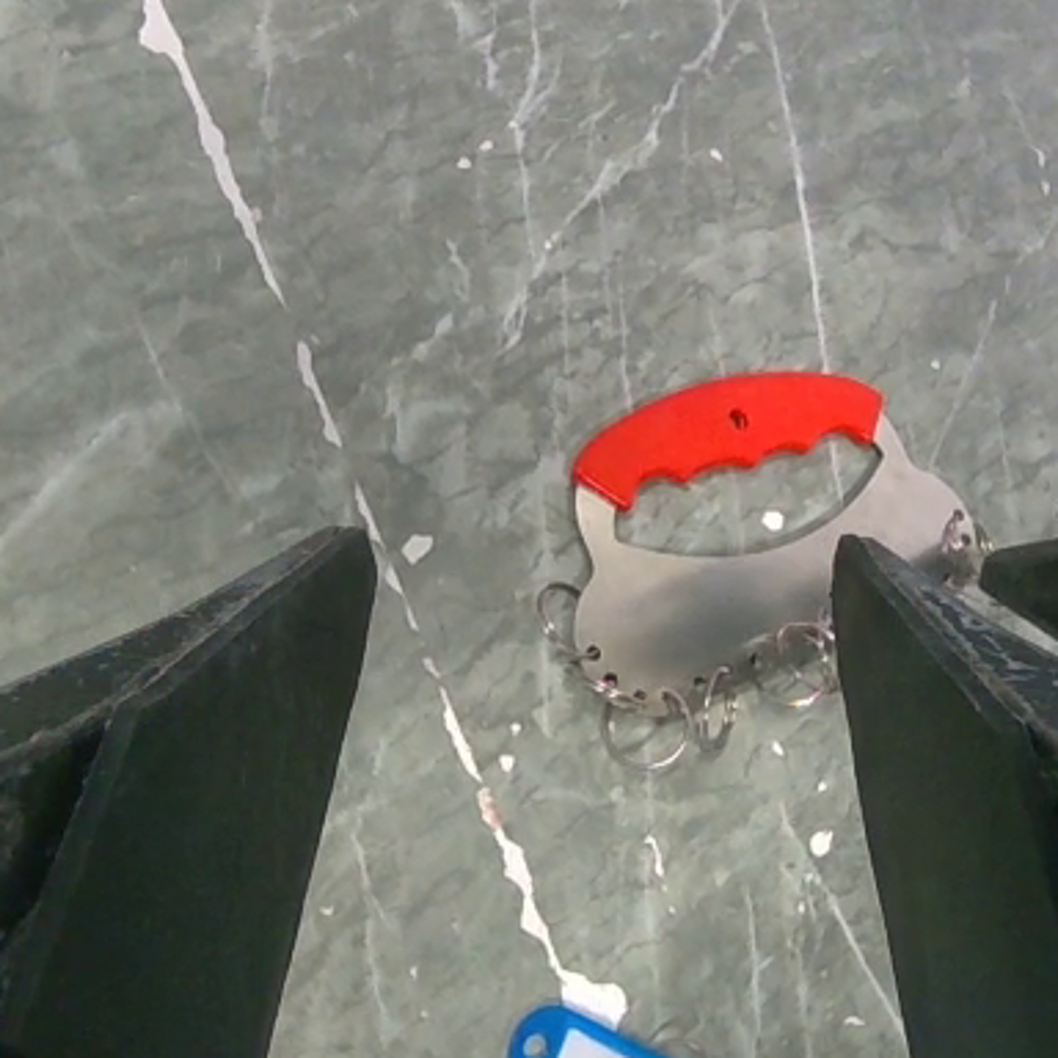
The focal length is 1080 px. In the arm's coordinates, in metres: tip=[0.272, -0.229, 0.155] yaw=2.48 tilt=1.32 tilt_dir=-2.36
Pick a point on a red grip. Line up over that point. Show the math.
Red grip: pixel (734, 420)
Going straight down, the gripper lands at: (402, 713)
Error right in the picture ≈ 0.095 m
Error up in the picture ≈ 0.097 m
Picture right, in the arm's axes = (cos(yaw), sin(yaw)) = (cos(2.48), sin(2.48)) = (-0.789, 0.614)
Picture up, in the arm's axes = (-sin(yaw), cos(yaw)) = (-0.614, -0.789)
Move = error right × picture right + error up × picture up = 0.095 × (-0.789, 0.614) + 0.097 × (-0.614, -0.789) = (-0.135, -0.018) m
New position = tip + move = (0.272, -0.229) + (-0.135, -0.018) = (0.137, -0.247) m
Distance to move = √((-0.135)² + (-0.018)²) = 0.136 m
Lined up already (within 0.02 m)? 0.136 ≥ 0.02, so no
